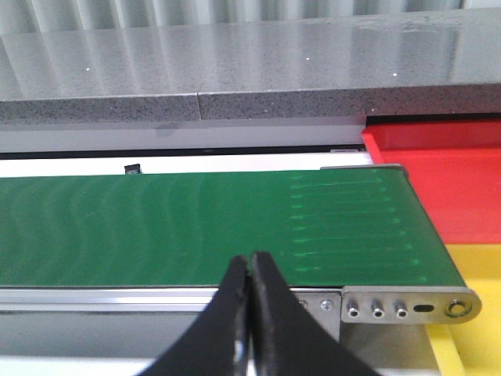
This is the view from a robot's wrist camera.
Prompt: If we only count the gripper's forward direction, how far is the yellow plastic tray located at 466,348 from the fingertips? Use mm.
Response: 113 millimeters

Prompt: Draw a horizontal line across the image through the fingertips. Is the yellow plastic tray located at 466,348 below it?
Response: yes

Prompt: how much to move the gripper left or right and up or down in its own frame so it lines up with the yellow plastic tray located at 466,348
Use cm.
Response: right by 14.8 centimeters, down by 13.3 centimeters

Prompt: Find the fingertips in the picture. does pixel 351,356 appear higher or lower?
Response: lower

